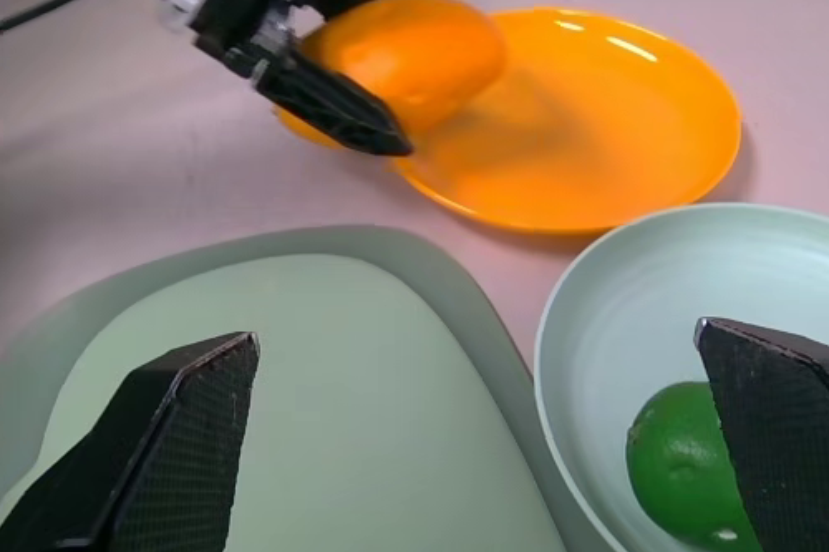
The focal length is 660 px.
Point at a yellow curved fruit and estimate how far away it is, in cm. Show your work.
Location: (425, 52)
Edges: (359, 7), (475, 95)
Apparent size = sqrt((475 - 359)^2 + (95 - 7)^2) = 146 px
Real size: about 6.4 cm
Distance = focal length * real size / apparent size = 660 * 6.4 / 146 = 28.9 cm
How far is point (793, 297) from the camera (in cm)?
27.3
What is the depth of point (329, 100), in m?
0.261
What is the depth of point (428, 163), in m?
0.335
